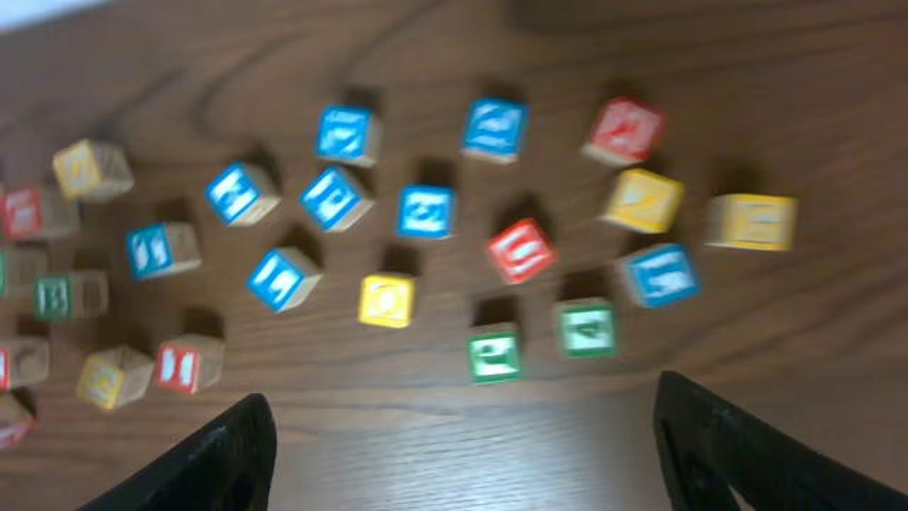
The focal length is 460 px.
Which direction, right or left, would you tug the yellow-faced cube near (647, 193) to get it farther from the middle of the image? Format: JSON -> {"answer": "right"}
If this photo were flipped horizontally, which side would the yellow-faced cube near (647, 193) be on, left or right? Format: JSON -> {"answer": "left"}
